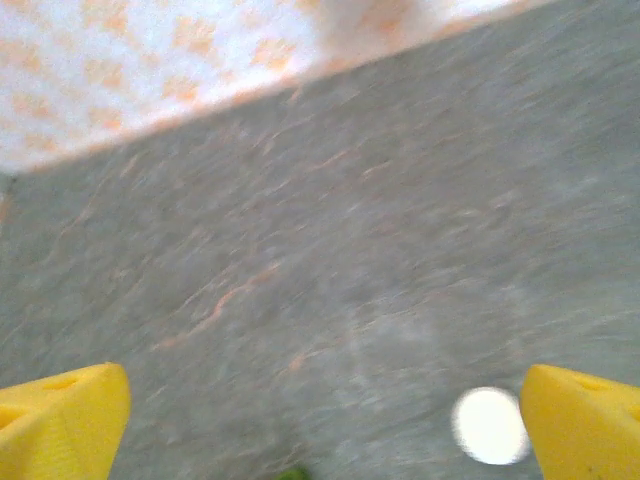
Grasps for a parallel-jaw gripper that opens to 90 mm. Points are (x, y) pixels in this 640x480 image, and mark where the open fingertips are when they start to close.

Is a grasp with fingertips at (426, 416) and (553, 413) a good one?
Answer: Yes

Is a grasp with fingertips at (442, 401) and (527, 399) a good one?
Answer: Yes

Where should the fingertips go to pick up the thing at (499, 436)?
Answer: [[445, 424], [533, 419]]

